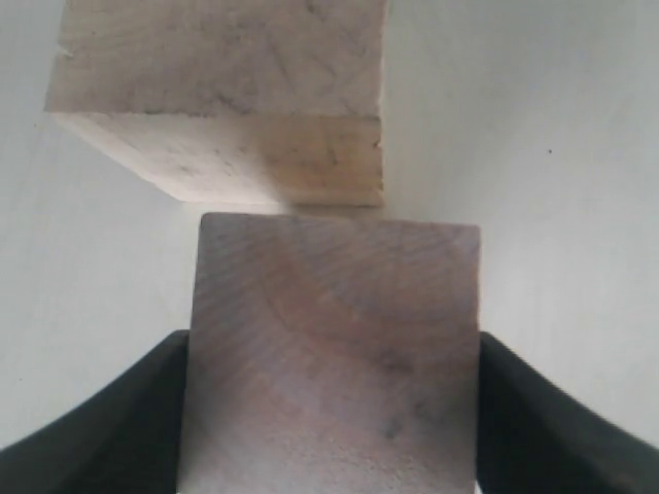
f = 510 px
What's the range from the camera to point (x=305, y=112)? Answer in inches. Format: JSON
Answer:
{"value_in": 4.4}
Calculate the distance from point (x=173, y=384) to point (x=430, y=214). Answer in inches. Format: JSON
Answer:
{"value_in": 4.7}
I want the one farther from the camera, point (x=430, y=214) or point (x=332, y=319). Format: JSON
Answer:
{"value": "point (x=430, y=214)"}
